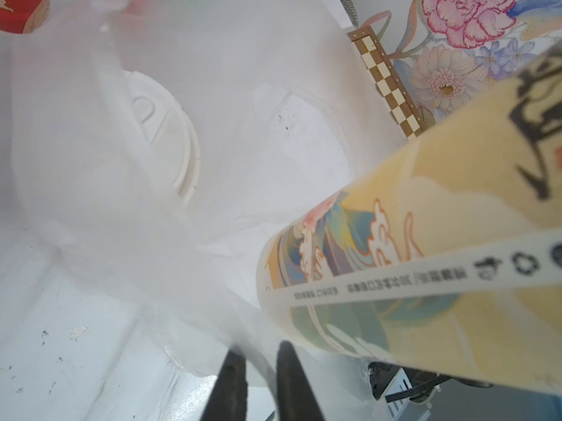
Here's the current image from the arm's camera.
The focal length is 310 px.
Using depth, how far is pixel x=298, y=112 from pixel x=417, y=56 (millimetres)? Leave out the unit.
314

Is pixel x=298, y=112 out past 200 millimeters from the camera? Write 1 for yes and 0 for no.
1

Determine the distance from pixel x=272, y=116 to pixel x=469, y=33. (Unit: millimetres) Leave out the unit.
382

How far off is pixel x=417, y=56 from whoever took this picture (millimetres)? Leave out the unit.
592

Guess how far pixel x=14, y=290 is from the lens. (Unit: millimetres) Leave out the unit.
250

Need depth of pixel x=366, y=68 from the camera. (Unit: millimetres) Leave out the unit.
515

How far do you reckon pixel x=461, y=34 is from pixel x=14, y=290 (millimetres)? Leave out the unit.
694

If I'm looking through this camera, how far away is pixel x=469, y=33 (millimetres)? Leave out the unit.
522

